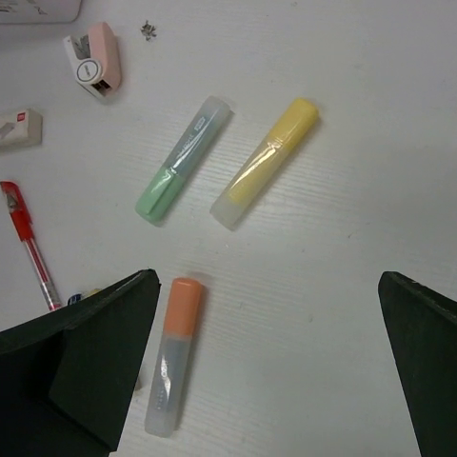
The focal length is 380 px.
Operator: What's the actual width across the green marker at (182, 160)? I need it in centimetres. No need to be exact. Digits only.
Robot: 2
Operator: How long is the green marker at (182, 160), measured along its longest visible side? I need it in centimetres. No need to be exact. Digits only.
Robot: 12
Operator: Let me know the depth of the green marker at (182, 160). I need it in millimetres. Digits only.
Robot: 309
